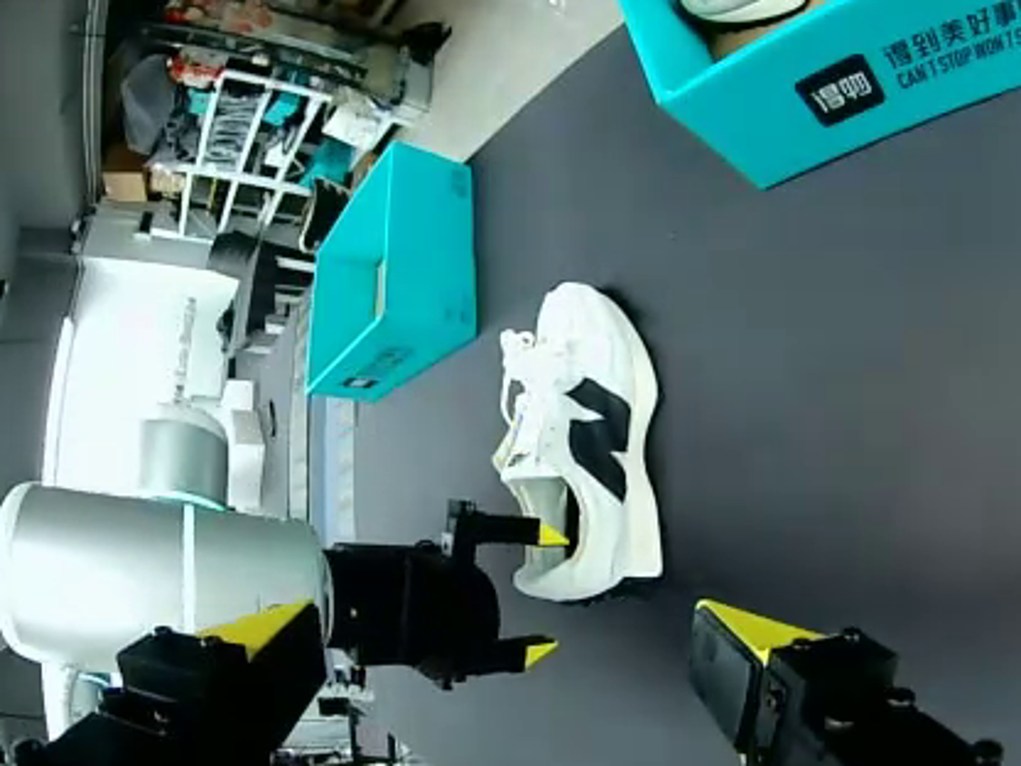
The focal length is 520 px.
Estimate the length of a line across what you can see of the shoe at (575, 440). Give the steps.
True span ≈ 12.2 cm
Edge pixels: (501, 443), (643, 439)
Apparent span = sqrt((643 - 501)^2 + (443 - 439)^2) = 142 px
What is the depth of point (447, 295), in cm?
66.8
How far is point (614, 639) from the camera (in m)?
0.450
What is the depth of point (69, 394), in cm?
344.4
